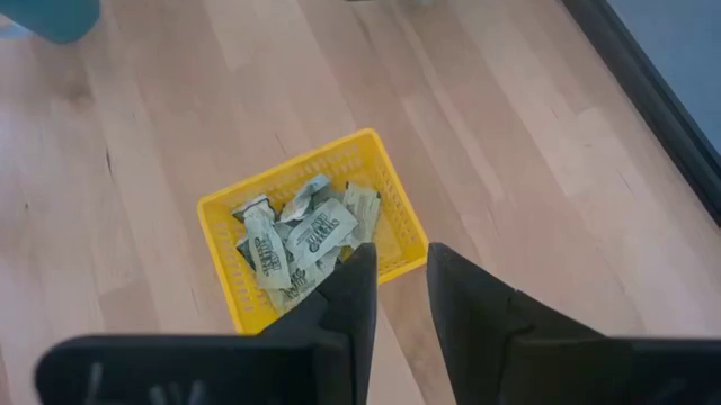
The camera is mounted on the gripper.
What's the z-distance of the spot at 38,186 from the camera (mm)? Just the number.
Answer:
356
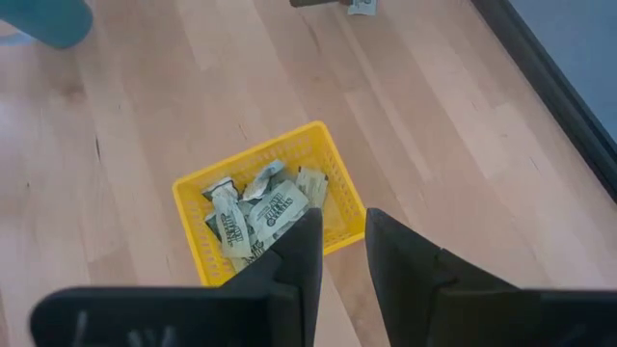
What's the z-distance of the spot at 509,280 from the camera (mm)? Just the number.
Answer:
299
